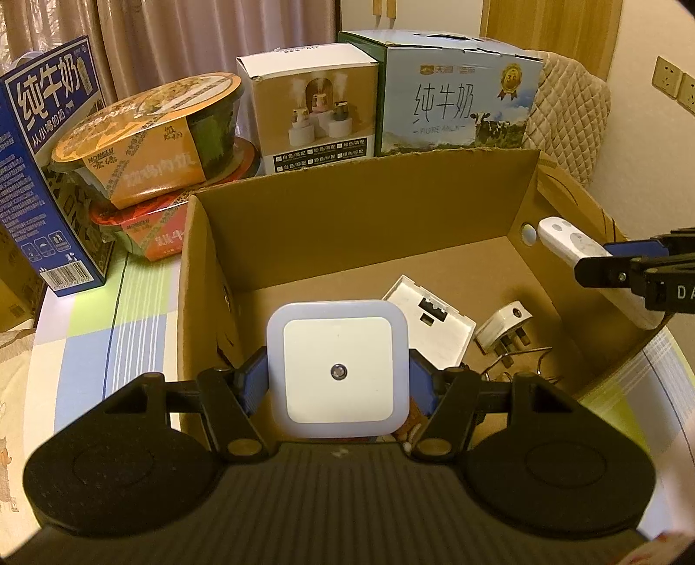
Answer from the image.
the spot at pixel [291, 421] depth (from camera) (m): 0.13
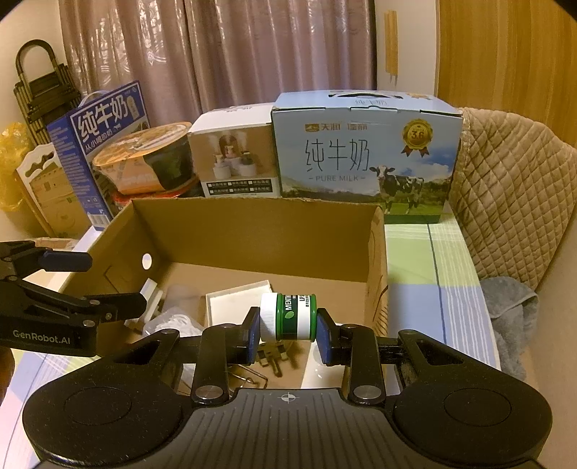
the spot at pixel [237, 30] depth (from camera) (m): 0.96
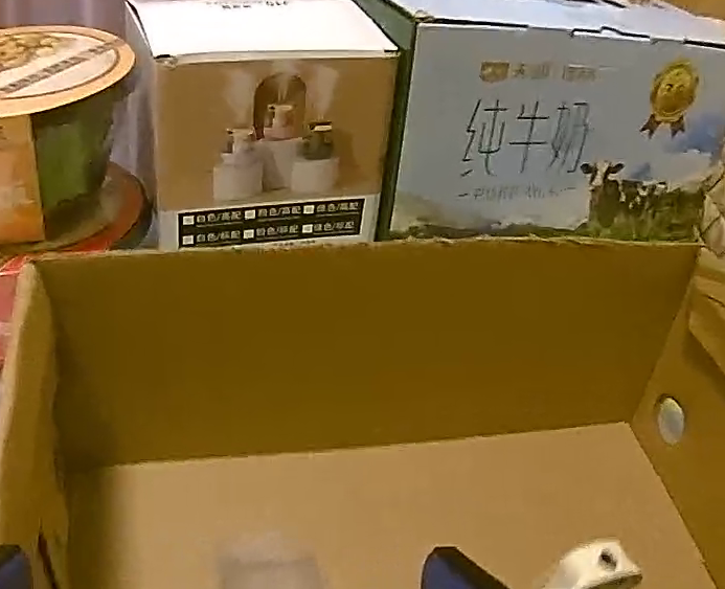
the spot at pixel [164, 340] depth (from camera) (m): 0.34
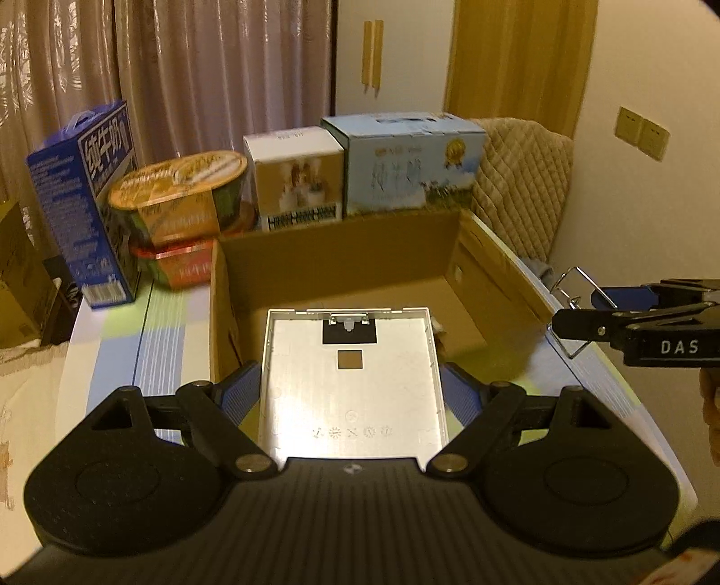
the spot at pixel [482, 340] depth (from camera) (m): 0.44
